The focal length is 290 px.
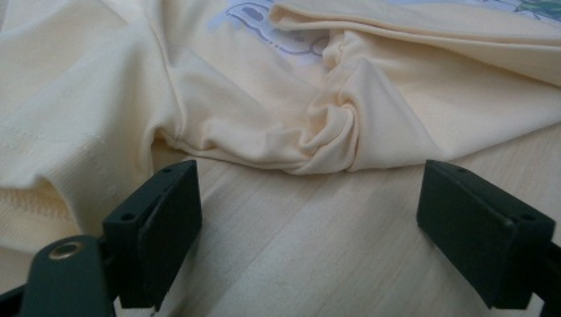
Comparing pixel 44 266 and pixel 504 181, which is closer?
pixel 44 266

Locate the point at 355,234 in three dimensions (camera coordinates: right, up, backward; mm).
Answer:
(26, -27, -99)

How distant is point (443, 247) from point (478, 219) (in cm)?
1.9

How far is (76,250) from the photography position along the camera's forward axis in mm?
59

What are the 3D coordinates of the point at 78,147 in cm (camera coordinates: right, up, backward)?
(-5.9, 0.3, -8.3)

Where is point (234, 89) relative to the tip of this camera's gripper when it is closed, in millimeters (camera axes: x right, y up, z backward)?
(-29, 35, -7)

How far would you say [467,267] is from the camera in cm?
6.8

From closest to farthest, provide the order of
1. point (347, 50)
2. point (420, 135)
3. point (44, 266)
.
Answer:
point (44, 266) < point (420, 135) < point (347, 50)

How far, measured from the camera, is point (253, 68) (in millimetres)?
141

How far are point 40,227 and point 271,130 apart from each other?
0.274 feet

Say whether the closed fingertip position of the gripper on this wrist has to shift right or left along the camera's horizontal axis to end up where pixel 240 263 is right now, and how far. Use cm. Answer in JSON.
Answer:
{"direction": "left", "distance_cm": 2.4}

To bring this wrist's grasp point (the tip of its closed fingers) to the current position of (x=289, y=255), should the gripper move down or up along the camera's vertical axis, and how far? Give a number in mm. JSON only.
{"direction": "down", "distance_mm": 26}

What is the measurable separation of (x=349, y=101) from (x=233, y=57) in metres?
0.074

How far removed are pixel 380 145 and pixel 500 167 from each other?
0.180ft

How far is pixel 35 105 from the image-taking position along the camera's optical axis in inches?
3.91

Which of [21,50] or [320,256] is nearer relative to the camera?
[320,256]

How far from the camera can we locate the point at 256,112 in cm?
11.7

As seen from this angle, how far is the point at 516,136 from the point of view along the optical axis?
12.1cm

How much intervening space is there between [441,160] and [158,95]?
11.4 centimetres

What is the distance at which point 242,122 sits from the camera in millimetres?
115

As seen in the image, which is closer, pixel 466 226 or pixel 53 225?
pixel 466 226

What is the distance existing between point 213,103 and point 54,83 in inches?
2.32

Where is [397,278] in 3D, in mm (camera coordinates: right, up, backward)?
(38, -38, -91)

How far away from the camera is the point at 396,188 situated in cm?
11.0

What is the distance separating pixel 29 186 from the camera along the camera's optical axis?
0.078 metres

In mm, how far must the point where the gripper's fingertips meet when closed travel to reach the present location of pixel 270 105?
36

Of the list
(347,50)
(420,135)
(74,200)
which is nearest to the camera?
(74,200)
